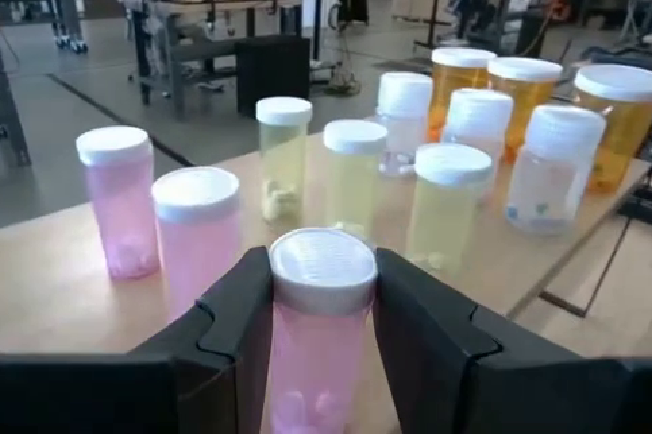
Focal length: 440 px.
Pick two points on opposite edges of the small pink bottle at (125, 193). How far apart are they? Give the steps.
Physical span ≈ 6.4 cm
Endpoints: (109, 127), (146, 275)
Span in pixels = √((146 - 109)² + (275 - 127)²) = 153 px
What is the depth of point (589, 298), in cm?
39.7
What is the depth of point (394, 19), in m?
5.250
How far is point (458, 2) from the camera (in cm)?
487.5
